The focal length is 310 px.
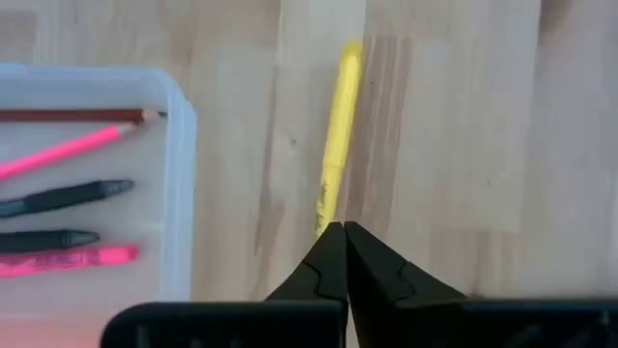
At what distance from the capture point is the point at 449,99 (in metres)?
0.156

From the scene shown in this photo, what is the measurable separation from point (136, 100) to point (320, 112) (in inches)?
3.71

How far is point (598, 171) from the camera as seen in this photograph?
15.2cm

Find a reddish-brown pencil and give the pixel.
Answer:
[78,114]

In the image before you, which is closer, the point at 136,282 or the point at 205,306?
the point at 205,306

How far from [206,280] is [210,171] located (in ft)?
0.185

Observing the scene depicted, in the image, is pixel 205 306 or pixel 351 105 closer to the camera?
pixel 205 306

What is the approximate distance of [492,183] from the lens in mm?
155

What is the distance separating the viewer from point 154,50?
0.162 metres

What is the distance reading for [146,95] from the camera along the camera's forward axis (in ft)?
0.518

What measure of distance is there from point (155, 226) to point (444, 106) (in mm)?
159

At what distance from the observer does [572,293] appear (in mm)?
152

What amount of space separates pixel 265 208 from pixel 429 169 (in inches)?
3.35

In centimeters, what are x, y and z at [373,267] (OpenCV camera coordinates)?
(1.4, 2.1, 7.1)

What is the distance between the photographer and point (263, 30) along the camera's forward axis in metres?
0.161

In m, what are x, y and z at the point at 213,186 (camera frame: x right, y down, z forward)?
(-0.050, 0.005, 0.160)

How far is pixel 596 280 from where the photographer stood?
0.152 metres

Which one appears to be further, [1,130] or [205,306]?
[1,130]
